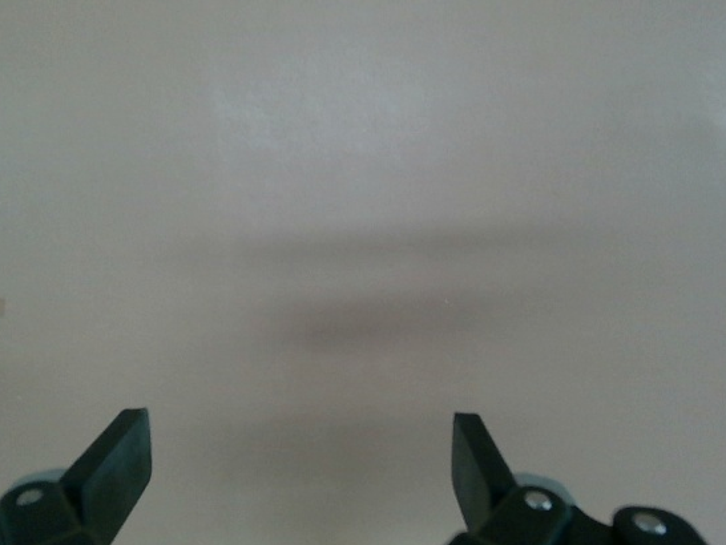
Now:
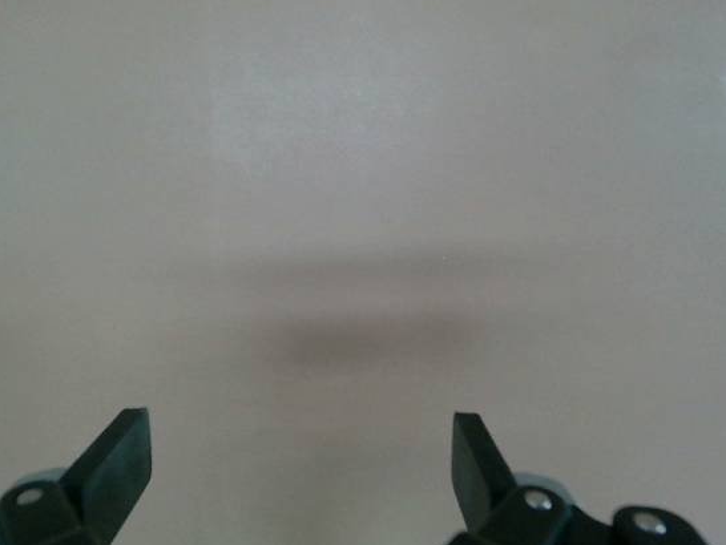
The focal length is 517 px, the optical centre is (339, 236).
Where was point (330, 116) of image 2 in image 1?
[332, 163]
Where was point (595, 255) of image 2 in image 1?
[595, 287]
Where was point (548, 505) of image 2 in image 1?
on the gripper
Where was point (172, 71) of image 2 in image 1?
[178, 125]
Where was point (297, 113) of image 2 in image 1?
[300, 161]
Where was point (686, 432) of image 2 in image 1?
[691, 455]
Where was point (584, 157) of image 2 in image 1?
[581, 193]
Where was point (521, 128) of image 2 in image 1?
[519, 167]
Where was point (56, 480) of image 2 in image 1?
on the gripper
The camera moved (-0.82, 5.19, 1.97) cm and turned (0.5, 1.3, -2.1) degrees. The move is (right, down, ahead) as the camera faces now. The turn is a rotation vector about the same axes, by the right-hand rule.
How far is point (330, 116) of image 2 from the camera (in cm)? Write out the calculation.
Match in image 1: (332, 163)
Lens distortion: small
With the camera's turn undone = (332, 163) rotated by (-0.5, -1.3, 2.1) degrees = (323, 167)
Parallax in y = 167 - 116 = 51 px
Pixels from centre = 167 - 236 = -69 px
Depth = (focal length * move down - pixels from centre * move ahead) / parallax = (517 * 5.19 - (-69) * 1.97) / 51 = (2683.23 - (-135.93)) / 51 = 2819.16 / 51 = 55.3 cm
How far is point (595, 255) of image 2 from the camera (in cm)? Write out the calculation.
Match in image 1: (595, 287)
Lens distortion: small
With the camera's turn undone = (595, 287) rotated by (-0.5, -1.3, 2.1) degrees = (579, 300)
Parallax in y = 300 - 255 = 45 px
Pixels from centre = 300 - 236 = 64 px
Depth = (focal length * move down - pixels from centre * move ahead) / parallax = (517 * 5.19 - 64 * 1.97) / 45 = (2683.23 - 126.08) / 45 = 2557.15 / 45 = 56.8 cm
